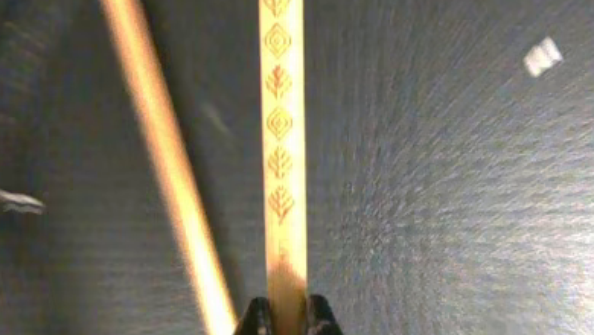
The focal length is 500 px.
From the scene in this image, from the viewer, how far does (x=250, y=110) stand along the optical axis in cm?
15.8

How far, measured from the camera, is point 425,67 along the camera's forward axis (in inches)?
5.96

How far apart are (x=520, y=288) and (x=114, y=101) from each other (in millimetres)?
143

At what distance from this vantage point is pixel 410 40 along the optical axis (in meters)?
0.15

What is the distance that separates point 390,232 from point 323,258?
0.02 meters

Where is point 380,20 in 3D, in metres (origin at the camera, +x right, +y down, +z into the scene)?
(0.026, -0.045, 0.151)

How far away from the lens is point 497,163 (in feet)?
0.50

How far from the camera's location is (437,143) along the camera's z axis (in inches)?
6.06

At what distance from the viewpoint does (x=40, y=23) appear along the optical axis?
15.5 centimetres

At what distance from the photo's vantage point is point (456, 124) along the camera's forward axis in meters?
0.15

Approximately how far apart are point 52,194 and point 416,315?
0.13 metres

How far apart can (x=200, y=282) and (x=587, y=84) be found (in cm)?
13.6

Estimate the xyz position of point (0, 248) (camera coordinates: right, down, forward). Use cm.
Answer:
(-10.1, 2.8, 16.8)

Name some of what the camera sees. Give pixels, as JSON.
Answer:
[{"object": "patterned chopstick", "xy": [281, 55]}]

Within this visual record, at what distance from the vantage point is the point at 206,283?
0.543 feet
